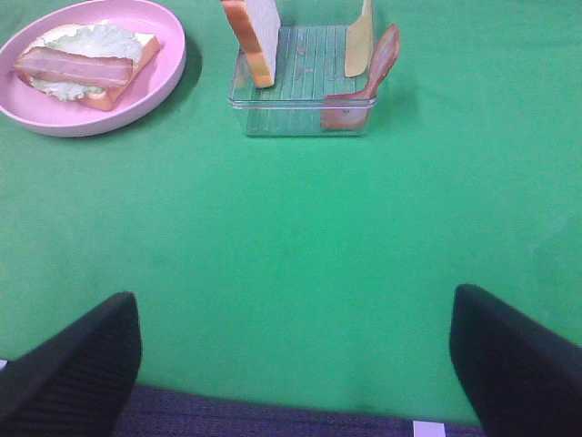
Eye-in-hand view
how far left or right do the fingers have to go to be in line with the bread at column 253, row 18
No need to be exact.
left 3 centimeters
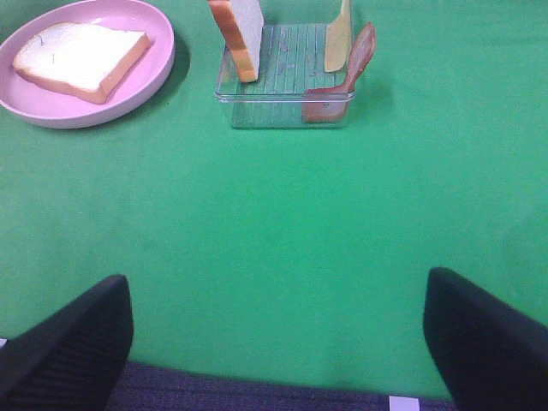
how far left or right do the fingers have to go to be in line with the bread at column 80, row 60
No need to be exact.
left 20 centimeters
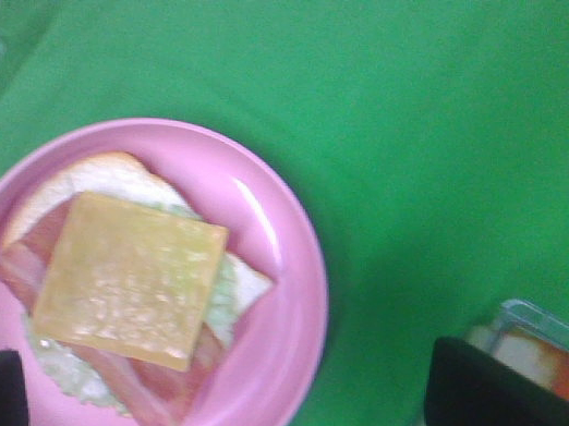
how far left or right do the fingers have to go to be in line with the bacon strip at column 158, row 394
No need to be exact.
left 3 centimeters
